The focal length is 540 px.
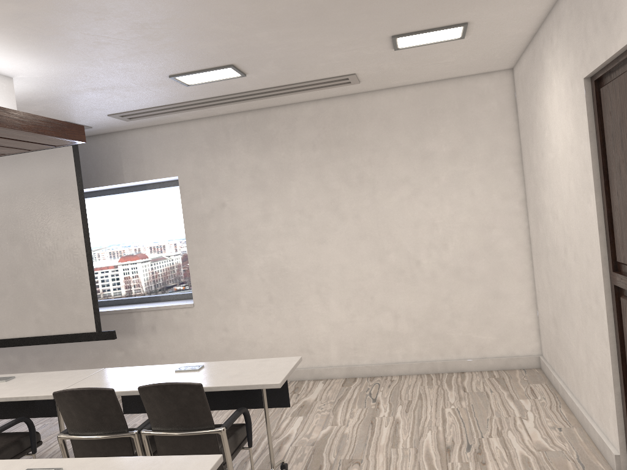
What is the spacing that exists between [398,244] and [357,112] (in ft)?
4.65

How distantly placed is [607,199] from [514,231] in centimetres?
226

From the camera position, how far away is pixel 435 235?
5.48 meters

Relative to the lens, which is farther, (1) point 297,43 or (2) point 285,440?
(2) point 285,440

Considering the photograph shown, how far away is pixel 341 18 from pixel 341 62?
99 centimetres

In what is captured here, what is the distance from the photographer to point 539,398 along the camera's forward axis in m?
4.55

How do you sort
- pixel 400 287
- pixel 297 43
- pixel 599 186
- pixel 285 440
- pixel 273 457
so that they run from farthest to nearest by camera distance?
pixel 400 287 → pixel 285 440 → pixel 297 43 → pixel 273 457 → pixel 599 186

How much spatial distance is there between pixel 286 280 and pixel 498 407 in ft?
8.01

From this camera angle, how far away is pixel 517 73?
5.07 m

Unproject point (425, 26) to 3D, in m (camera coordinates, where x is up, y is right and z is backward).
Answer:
(1.43, 0.77, -3.71)

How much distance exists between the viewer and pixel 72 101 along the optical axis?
181 inches

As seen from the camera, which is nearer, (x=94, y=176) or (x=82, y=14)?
(x=82, y=14)

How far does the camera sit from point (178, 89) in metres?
4.59

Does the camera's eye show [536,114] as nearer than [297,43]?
No

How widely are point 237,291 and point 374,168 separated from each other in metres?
1.98

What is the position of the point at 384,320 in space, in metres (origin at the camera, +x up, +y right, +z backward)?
(-0.89, 0.73, -5.63)

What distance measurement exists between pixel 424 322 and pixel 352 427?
1.56m

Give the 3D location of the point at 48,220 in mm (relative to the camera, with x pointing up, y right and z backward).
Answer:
(152, -2751, -5628)

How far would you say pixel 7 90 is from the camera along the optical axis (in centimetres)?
374

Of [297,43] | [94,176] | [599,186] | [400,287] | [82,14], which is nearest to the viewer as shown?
[82,14]

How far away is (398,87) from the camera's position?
17.9 feet

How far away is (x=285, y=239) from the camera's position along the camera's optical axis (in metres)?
5.79

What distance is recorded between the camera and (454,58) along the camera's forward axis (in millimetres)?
4626
